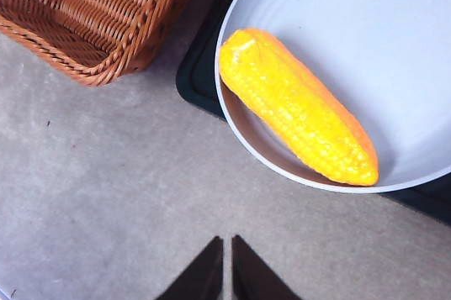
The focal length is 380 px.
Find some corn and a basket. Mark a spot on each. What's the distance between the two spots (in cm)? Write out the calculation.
Corn: pixel (279, 89), depth ≈ 23.9 cm
Basket: pixel (96, 14), depth ≈ 35.5 cm
Difference across the image ≈ 17.9 cm
Depth difference = 35.5 − 23.9 = 11.6 cm
Total distance = √(difference across the image² + depth difference²) = √(17.9² + 11.6²) = 21.3 cm
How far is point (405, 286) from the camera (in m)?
0.233
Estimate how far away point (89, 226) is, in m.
0.323
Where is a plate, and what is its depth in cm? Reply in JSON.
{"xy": [389, 30], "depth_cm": 26.4}
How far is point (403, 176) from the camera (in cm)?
22.2
